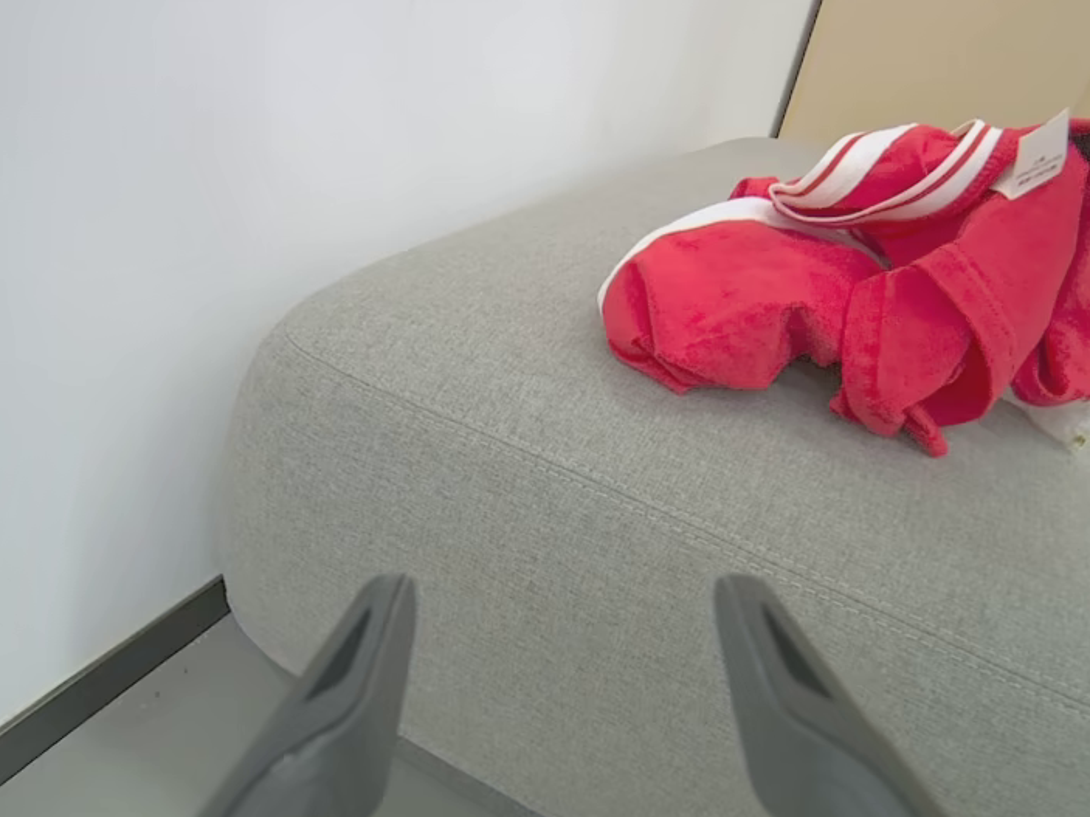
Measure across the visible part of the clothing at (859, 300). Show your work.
Real size ≈ 13.8 cm
Edge pixels: (849, 135), (867, 428)
Apparent size = √((867 - 849)² + (428 - 135)²) = 294 px
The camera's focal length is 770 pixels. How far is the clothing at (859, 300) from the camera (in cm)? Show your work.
Depth = focal length · real size / apparent size = 770 · 13.8 / 294 = 36.1 cm
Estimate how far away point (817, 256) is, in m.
0.349
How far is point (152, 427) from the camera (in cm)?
48.3
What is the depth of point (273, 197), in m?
0.486
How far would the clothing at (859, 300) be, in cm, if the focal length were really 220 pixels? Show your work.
Depth = focal length · real size / apparent size = 220 · 13.8 / 294 = 10.3 cm
